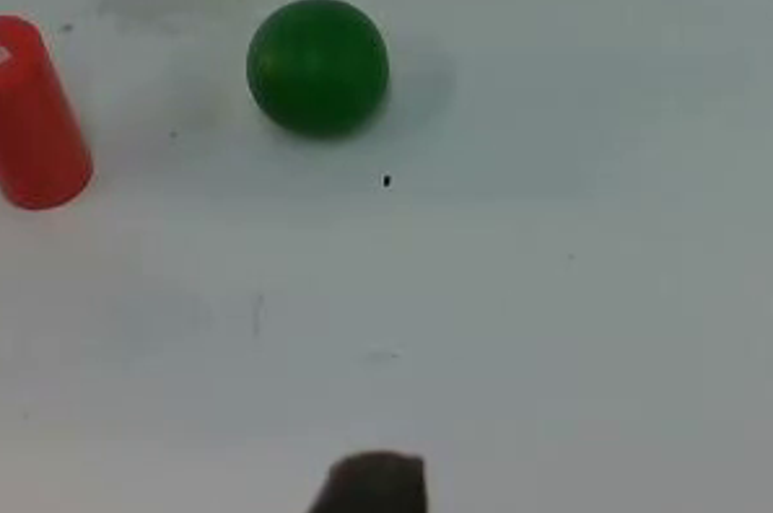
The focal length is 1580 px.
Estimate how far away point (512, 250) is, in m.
0.468
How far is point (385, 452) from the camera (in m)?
0.428
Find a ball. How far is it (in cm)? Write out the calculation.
Pixel: (320, 73)
Opposite edges: (247, 67), (387, 67)
Span in the image = 387 - 247 = 140 px
Actual span ≈ 4.2 cm
Distance from the camera = focal length × actual span / span in the image = 1580 × 4.2 / 140 = 47.4 cm
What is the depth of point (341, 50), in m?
0.476
